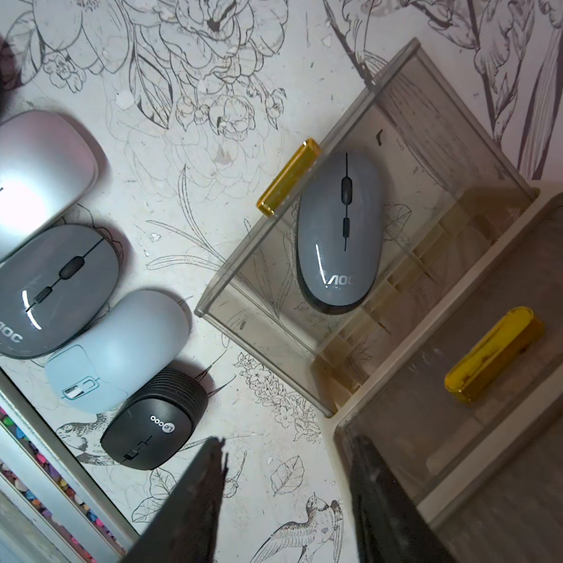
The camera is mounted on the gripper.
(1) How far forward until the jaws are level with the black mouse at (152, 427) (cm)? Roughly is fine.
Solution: 11 cm
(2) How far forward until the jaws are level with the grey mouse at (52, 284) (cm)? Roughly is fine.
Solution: 12 cm
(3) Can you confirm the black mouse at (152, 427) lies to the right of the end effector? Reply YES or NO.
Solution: NO
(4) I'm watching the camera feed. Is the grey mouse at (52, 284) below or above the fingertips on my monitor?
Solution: above
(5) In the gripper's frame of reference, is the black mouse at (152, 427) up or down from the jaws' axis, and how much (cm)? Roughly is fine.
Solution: down 12 cm
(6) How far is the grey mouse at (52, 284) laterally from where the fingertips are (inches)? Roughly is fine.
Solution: left 6 in
